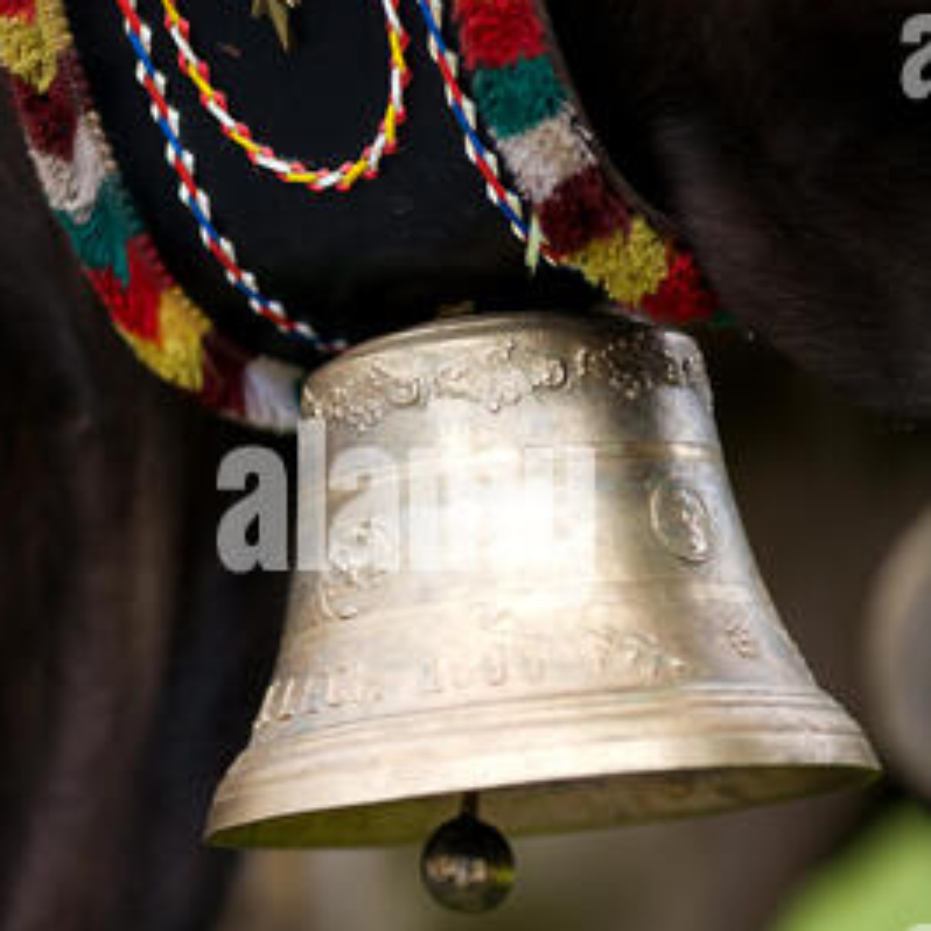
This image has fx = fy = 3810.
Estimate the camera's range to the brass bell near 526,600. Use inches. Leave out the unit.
40.6
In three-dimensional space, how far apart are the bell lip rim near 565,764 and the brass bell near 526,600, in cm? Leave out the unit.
5.8
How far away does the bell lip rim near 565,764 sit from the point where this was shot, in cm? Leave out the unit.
99.2
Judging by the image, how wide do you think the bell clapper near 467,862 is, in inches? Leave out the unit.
1.0
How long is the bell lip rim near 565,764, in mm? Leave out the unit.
173
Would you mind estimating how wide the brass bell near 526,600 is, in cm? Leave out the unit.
14.4
